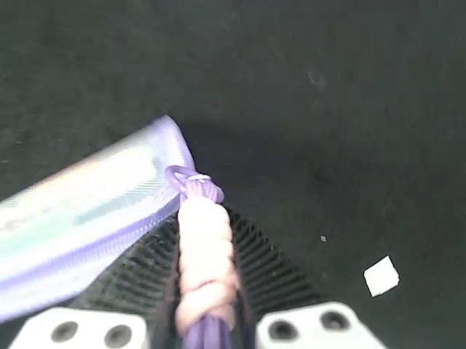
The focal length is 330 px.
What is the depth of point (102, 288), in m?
0.089
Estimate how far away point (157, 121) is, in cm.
22.8
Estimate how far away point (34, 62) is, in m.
0.219
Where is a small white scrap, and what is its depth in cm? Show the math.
Location: (381, 276)
Edges: (366, 284), (395, 269)
Size in pixels = √((395 − 366)² + (284 − 269)²) = 33 px
Real size ≈ 2.6 cm
Depth = focal length × real size / size in pixels = 330 × 2.6 / 33 = 26.0 cm
